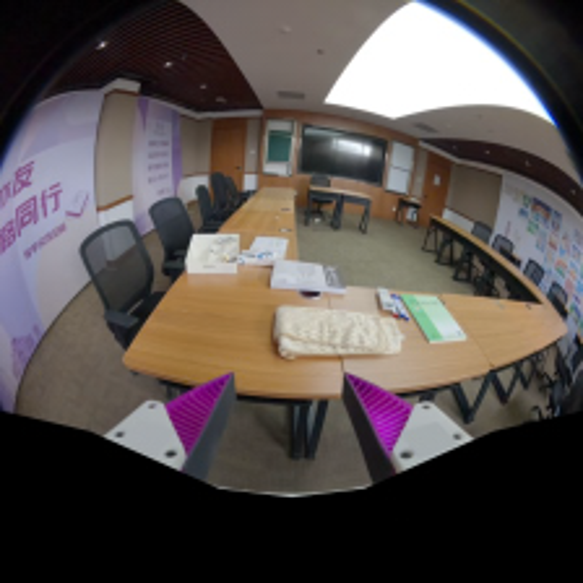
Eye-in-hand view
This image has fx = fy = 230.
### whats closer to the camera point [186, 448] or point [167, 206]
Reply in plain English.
Between point [186, 448] and point [167, 206], the one that comes first in depth is point [186, 448].

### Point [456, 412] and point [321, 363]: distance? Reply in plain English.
The segment joining point [456, 412] and point [321, 363] has a length of 136.0 cm.

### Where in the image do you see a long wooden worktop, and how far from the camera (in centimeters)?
[222, 334], 61.2 cm

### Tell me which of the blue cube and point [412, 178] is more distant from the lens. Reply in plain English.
I don't see a blue cube.

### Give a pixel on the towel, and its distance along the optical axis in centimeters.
[339, 331], 63.2 cm

